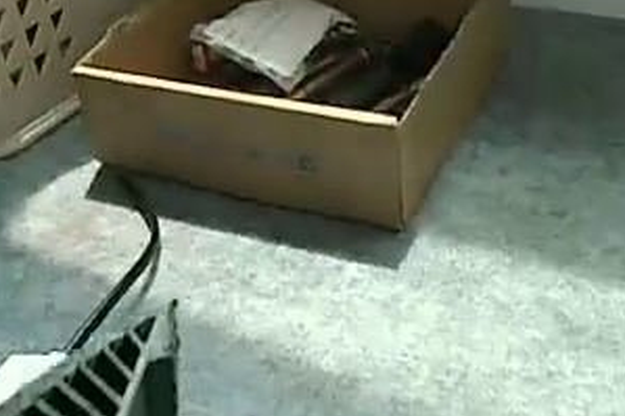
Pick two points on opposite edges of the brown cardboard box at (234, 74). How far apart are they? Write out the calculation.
True size ≈ 18.1 cm
Edge pixels: (78, 66), (487, 87)
Apparent size = √((487 - 78)² + (87 - 66)²) = 410 px
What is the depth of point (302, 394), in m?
0.307
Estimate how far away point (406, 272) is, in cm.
34.4
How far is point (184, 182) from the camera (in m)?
0.407
